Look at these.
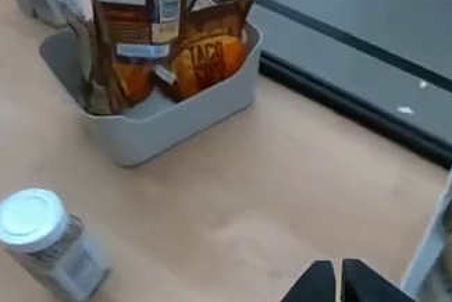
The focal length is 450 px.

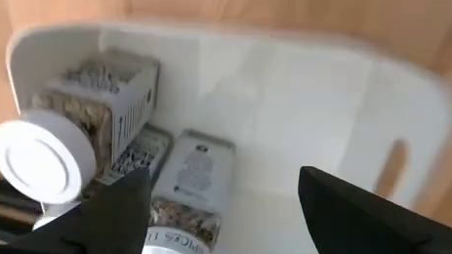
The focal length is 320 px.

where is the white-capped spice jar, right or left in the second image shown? left
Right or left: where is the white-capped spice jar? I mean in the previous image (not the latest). left
